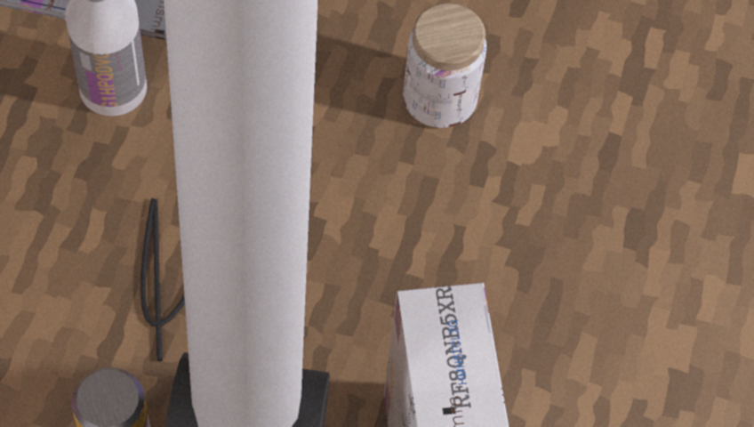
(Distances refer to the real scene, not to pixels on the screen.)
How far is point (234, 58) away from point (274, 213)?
0.145 m

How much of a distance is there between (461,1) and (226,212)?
0.725m

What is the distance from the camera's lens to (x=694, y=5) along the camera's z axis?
1.665 metres

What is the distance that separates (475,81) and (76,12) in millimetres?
341

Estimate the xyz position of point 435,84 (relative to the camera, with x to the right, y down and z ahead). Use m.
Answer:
(0.049, -0.109, 1.524)

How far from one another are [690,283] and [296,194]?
627 mm

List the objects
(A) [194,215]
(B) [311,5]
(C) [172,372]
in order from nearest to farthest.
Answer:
(B) [311,5]
(A) [194,215]
(C) [172,372]

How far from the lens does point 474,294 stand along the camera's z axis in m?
1.297

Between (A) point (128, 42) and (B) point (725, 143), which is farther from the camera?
(B) point (725, 143)

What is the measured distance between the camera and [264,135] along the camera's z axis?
36.08 inches

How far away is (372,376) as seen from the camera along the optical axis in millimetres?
1474

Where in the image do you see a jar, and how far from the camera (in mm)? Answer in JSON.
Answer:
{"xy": [445, 65], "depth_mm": 1500}

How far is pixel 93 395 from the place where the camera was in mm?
1312

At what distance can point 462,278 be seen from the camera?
4.988 ft

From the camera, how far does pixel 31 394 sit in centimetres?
145.4

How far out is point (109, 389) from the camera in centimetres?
131.5

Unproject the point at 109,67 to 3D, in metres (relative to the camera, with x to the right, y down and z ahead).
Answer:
(-0.225, -0.123, 1.512)
